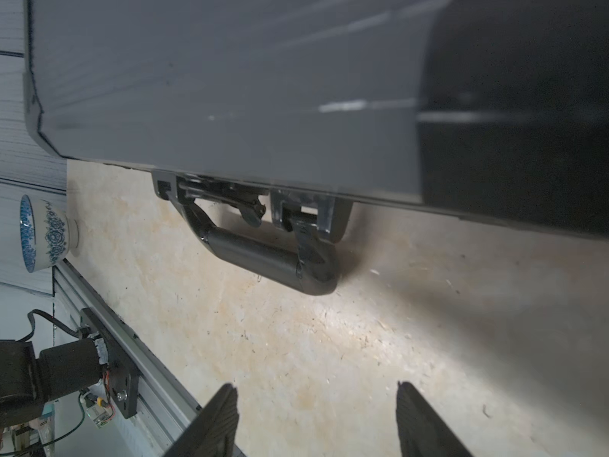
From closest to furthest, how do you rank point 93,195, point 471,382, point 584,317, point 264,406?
point 584,317 < point 471,382 < point 264,406 < point 93,195

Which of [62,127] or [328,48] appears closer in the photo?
[328,48]

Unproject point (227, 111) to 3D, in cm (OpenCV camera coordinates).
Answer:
(-1.8, -2.6, 6.3)

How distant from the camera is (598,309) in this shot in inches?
3.36

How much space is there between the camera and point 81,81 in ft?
0.401

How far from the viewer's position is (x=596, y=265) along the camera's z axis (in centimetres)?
8.6

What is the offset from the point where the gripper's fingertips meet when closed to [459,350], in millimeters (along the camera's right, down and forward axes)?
(66, -1, 20)

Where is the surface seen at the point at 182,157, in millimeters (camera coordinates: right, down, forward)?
(-37, -20, 81)

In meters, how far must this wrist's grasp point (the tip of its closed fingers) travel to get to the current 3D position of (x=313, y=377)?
0.083

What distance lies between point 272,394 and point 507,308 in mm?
165

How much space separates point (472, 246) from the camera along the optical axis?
110mm

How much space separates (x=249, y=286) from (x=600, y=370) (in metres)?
0.193

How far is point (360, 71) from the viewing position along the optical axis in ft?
0.140

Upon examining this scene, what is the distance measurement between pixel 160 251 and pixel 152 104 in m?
0.245

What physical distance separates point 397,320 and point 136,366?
0.355 m

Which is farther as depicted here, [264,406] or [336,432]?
[264,406]

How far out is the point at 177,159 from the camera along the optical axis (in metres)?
0.082

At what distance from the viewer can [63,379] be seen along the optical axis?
1.125 ft

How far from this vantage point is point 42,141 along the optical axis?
0.595 ft

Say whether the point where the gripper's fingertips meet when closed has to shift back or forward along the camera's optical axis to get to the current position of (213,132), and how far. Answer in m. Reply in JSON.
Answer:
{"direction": "back", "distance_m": 0.025}

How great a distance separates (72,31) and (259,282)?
6.13 inches

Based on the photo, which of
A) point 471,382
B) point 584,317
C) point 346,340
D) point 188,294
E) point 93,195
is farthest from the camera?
point 93,195

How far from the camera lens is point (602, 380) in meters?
0.085

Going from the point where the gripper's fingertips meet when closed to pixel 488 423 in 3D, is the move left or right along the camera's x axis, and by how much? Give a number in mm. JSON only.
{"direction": "right", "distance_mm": 76}

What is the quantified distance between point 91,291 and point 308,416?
446mm

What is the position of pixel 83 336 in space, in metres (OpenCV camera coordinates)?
(-0.339, 0.156, 0.411)
